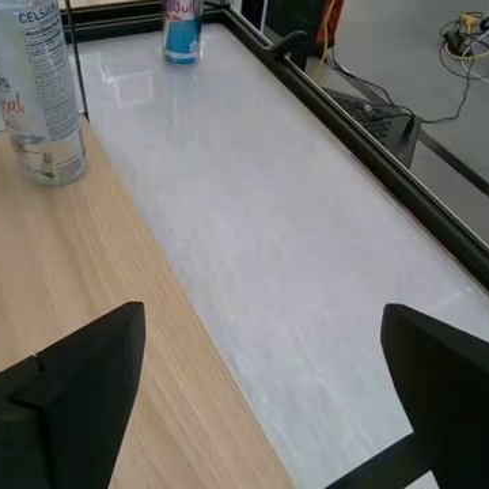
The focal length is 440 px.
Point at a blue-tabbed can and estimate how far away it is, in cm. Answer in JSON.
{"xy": [179, 40], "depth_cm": 58.9}
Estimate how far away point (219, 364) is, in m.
0.293
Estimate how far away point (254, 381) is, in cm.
33.6
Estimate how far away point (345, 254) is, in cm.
43.0
